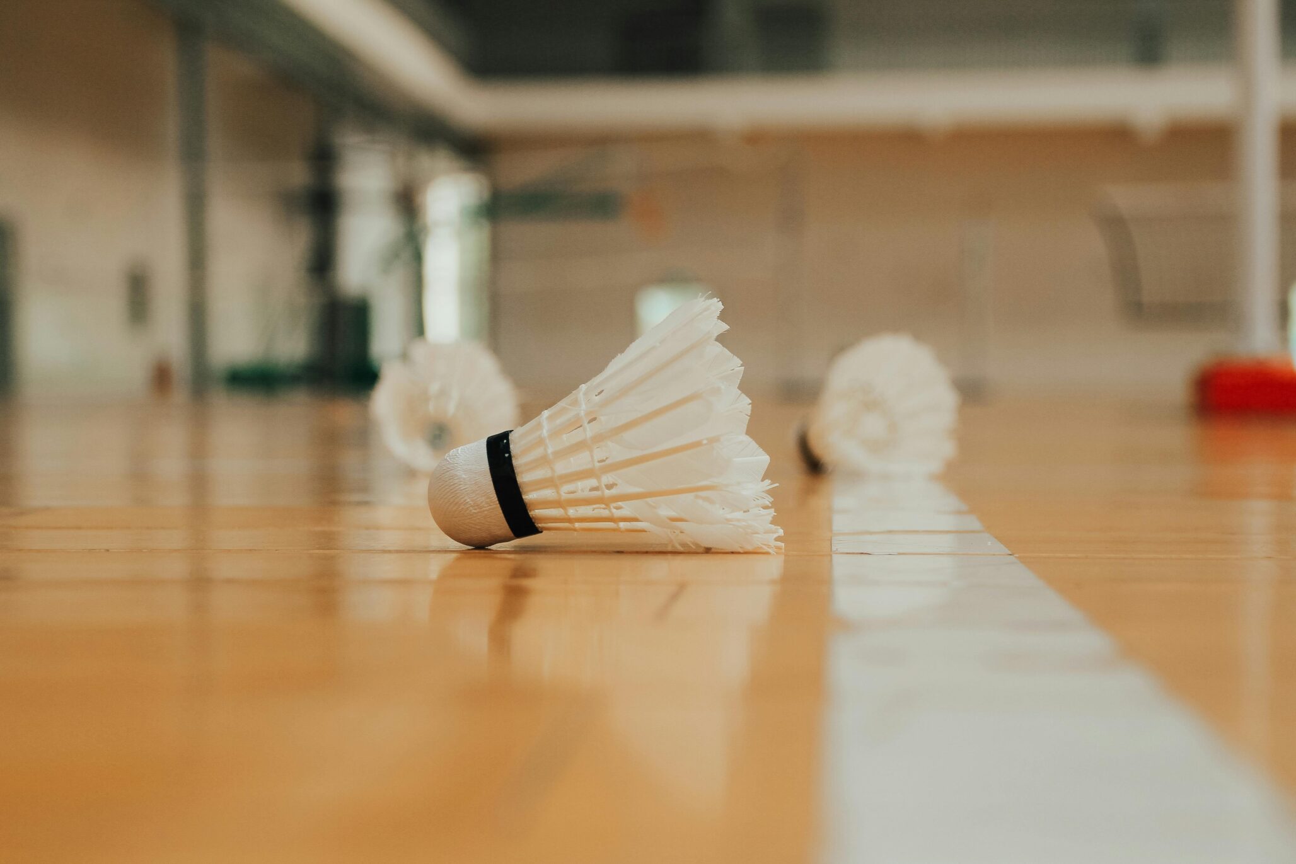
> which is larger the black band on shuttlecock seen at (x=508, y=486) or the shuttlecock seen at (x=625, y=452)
shuttlecock
